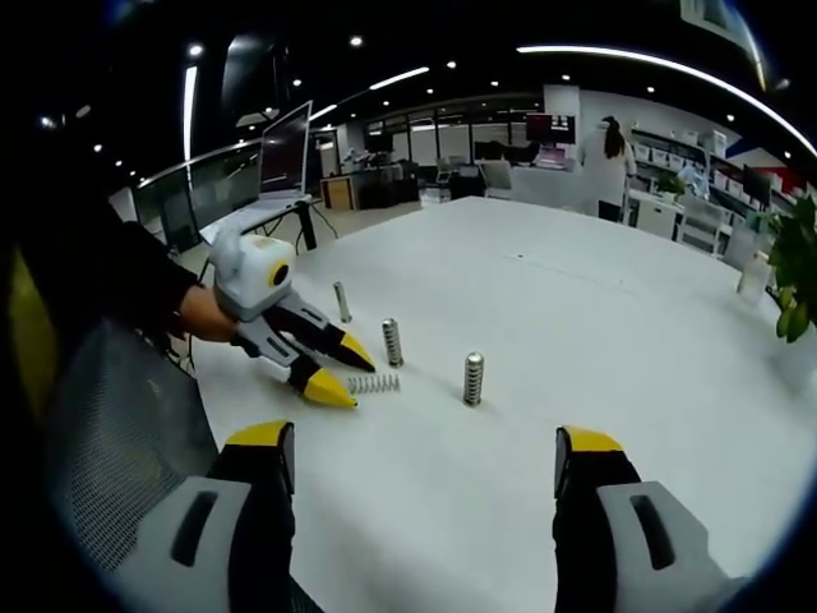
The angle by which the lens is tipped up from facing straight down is 59°.
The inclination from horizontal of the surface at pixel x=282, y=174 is 77°.
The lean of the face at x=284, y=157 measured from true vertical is 12°.
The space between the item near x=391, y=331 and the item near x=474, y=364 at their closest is 8.1 cm.
